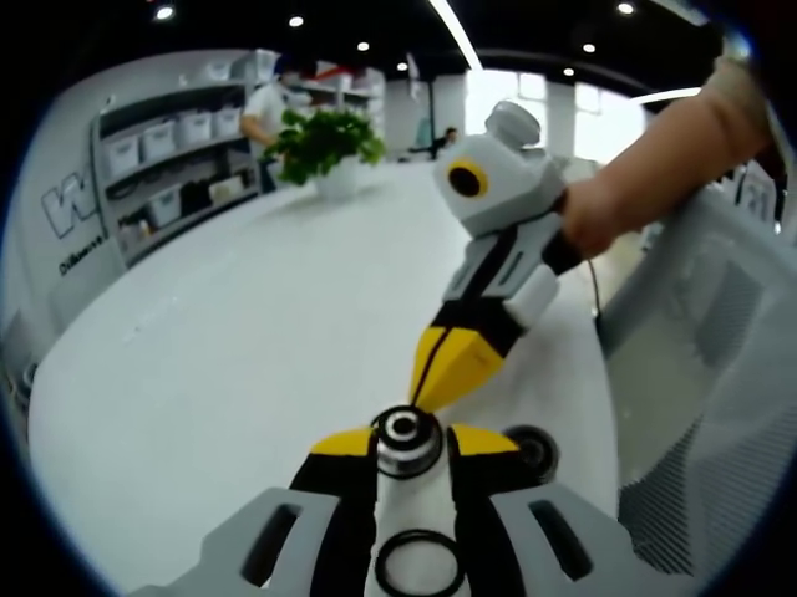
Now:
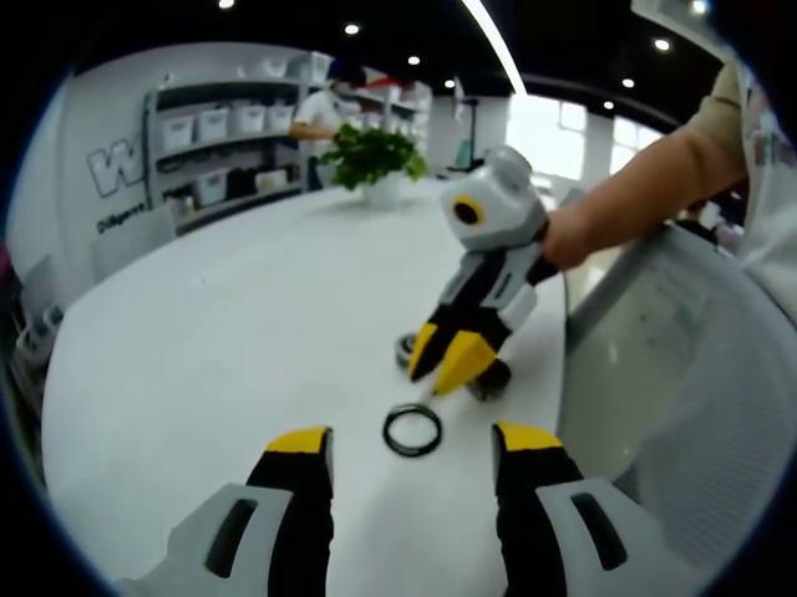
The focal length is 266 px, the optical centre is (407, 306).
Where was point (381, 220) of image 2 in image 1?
[338, 214]
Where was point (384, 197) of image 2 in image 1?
[340, 187]
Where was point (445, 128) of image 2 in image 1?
[401, 111]
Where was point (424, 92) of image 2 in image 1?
[376, 78]
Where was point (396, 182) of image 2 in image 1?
[352, 169]
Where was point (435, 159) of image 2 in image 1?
[393, 143]
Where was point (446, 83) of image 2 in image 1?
[399, 66]
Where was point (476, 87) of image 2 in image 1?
[430, 67]
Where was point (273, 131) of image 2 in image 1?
[222, 136]
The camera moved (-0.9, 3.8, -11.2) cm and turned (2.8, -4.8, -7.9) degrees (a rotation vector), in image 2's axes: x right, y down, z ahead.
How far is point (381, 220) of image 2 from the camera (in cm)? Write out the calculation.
Match in image 1: (338, 214)
Lens distortion: small
Without the rotation = (338, 214) rotated by (-2.8, 4.8, 7.9) degrees = (374, 223)
Shift in x = 374 - 381 = -7 px, too small to triangulate
Estimated depth ≈ 71.3 cm
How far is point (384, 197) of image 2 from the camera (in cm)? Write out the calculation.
Match in image 1: (340, 187)
Lens distortion: too large to triangulate
Estimated depth ≈ 83.4 cm
